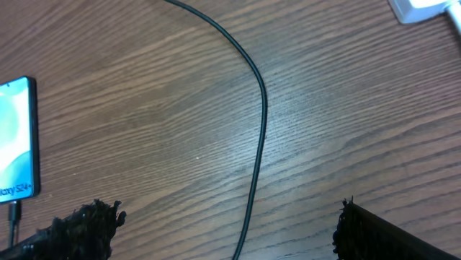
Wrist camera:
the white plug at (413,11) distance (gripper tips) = 21.6 centimetres
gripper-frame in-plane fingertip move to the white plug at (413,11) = right: 14.7 centimetres; up: 8.0 centimetres
